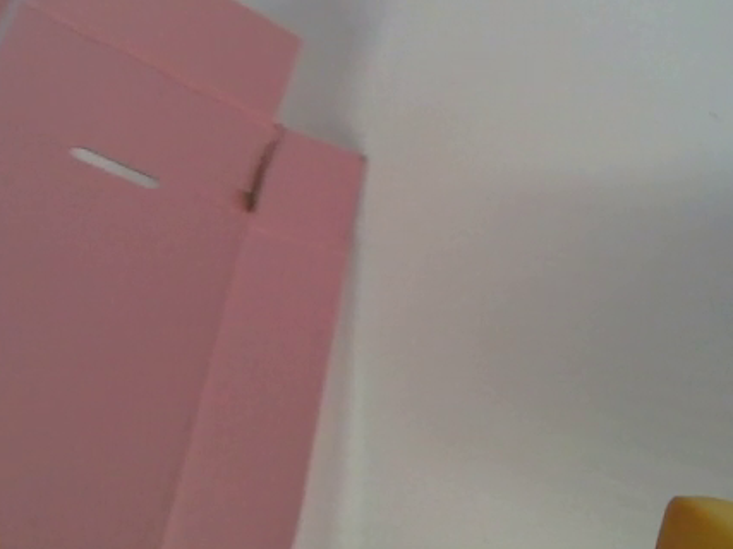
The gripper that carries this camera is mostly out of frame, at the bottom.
the sheet at (35, 342) lateral side vs the fingertips ... Left
sensor-to-sheet at (35, 342) distance ... 19.5 cm
